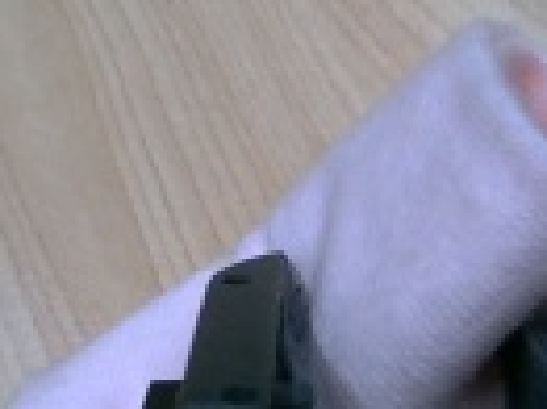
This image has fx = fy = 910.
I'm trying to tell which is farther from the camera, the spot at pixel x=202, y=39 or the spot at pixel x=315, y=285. The spot at pixel x=202, y=39.
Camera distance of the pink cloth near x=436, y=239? About 85 mm.
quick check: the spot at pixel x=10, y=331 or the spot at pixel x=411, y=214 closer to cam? The spot at pixel x=411, y=214.
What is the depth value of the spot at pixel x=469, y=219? About 83 mm.
